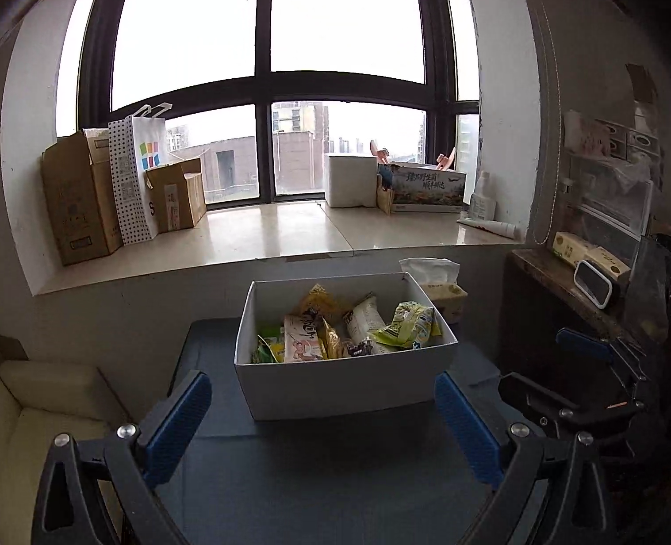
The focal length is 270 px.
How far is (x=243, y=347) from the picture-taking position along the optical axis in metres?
0.343

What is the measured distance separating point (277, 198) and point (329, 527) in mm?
1031

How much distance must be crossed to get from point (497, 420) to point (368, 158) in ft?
2.908

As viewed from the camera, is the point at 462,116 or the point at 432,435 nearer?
the point at 432,435

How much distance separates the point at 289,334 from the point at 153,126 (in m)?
0.843

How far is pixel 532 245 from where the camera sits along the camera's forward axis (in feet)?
2.213

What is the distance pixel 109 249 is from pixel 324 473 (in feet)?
2.615

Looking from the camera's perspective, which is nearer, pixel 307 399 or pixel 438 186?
pixel 307 399

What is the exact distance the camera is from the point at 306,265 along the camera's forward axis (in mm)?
561

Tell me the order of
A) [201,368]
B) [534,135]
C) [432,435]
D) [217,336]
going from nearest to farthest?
[432,435]
[201,368]
[217,336]
[534,135]

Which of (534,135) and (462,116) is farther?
(462,116)

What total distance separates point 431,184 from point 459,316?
51.4 centimetres

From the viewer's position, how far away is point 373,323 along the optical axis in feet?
1.420

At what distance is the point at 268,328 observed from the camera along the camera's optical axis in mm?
492

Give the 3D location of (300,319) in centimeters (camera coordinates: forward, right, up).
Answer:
(47.8, -6.3, -8.3)

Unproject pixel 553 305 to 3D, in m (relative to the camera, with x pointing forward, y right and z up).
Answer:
(0.859, 0.912, -0.114)

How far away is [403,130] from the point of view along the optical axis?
1.031 m

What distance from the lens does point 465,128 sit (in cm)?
90.1

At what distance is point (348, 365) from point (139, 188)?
749 millimetres

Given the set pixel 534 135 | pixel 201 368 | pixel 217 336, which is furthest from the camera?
pixel 534 135

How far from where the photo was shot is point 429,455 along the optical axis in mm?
289

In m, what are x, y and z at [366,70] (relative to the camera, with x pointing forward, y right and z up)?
(0.866, 0.131, 0.814)

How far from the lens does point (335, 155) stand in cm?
85.9
